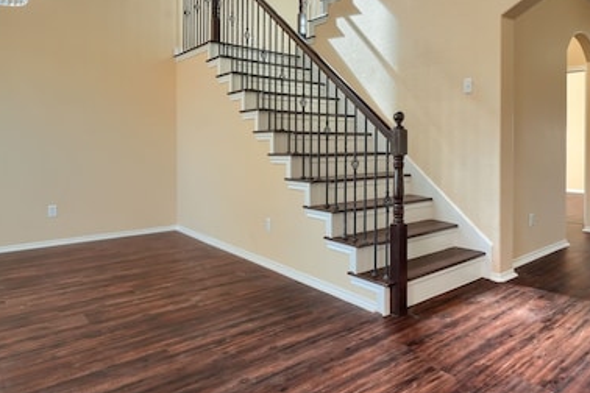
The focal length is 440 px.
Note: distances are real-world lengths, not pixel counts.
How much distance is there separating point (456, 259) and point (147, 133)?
410cm

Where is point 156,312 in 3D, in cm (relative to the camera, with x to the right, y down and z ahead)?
(-90, 77, 329)

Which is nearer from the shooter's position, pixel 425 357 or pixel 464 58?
pixel 425 357

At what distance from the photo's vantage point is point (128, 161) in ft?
18.7

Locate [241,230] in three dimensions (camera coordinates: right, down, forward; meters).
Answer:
(-0.50, 0.31, 4.59)

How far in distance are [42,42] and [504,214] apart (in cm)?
506

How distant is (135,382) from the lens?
2.42m

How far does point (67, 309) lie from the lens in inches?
136

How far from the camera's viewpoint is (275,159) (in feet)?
12.9

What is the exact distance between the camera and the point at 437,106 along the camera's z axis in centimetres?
389

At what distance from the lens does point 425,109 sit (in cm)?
403

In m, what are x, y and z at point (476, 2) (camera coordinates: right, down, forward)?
(1.54, -1.65, 3.35)

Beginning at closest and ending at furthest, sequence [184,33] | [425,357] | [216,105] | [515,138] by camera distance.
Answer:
[425,357] < [515,138] < [216,105] < [184,33]

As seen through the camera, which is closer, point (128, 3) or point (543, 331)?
point (543, 331)

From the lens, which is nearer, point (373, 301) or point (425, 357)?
point (425, 357)

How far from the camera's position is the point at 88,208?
18.2 feet

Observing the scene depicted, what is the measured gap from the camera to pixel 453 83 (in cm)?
368

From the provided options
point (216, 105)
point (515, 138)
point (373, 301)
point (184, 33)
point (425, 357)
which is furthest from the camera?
point (184, 33)

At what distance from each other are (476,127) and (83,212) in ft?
14.6

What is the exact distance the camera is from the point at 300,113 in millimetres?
4377

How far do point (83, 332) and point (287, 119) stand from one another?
2425 millimetres

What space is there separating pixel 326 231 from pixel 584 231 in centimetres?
382

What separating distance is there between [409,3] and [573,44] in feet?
11.8
